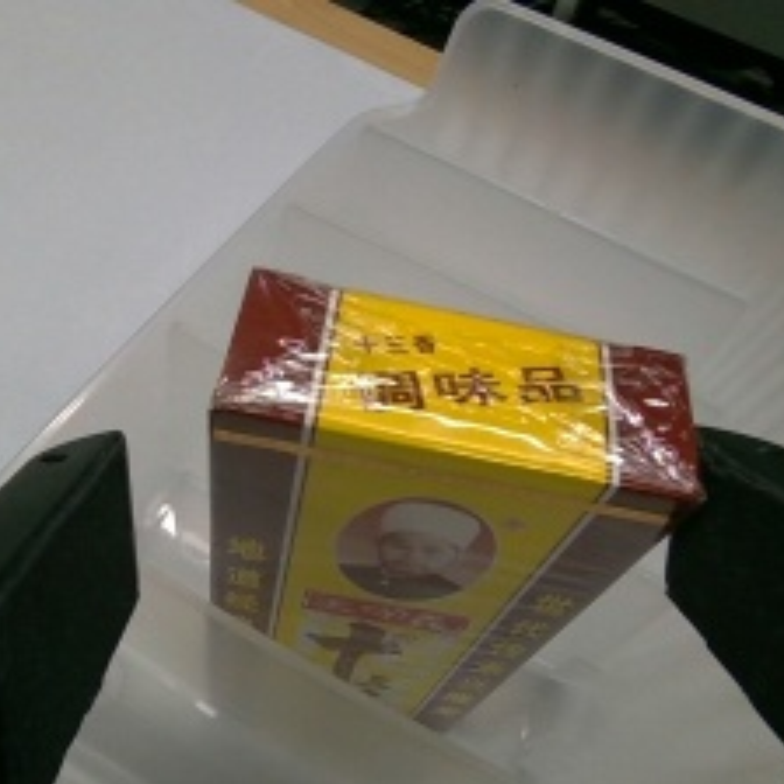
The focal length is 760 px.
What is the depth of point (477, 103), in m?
0.251
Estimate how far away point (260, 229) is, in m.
0.205
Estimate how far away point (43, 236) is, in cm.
27.1
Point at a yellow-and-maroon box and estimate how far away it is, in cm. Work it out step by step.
Pixel: (456, 477)
Opposite edges: (212, 470), (637, 557)
Span in the image = sqrt((637 - 212)**2 + (557 - 470)**2) = 434 px
Physical span ~ 5.5 cm
Depth = focal length * physical span / span in the image = 760 * 5.5 / 434 = 9.6 cm
